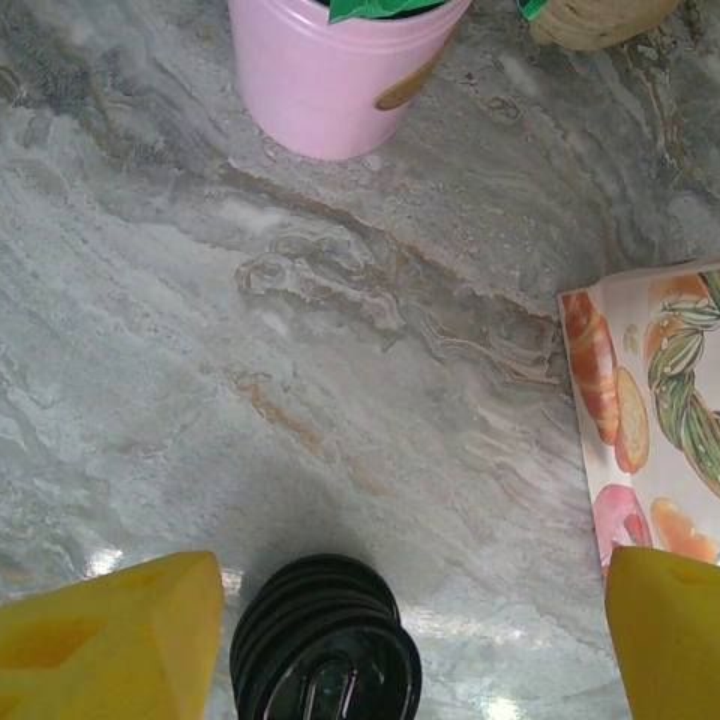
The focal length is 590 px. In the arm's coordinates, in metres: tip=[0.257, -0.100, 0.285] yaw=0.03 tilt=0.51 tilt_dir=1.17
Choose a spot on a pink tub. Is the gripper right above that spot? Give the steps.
Pink tub: at (329, 75)
Going straight down, the gripper lands at: (309, 426)
Gap right in the image: about 0.002 m
Gap up in the image: about 0.159 m
Image right, in the arm's axes = (cos(yaw), sin(yaw)) = (cos(0.03), sin(0.03)) = (1.000, 0.030)
Image up, in the arm's axes = (-sin(yaw), cos(yaw)) = (-0.030, 1.000)
Move = gap right * image right + gap up * image up = 0.002 * (1.000, 0.030) + 0.159 * (-0.030, 1.000) = (-0.003, 0.159) m
New position = tip + move = (0.257, -0.100) + (-0.003, 0.159) = (0.254, 0.059) m
Length of the move = sqrt((-0.003)^2 + 0.159^2) = 0.159 m
Lined up (within 0.02 m)? 0.159 >= 0.02, so no
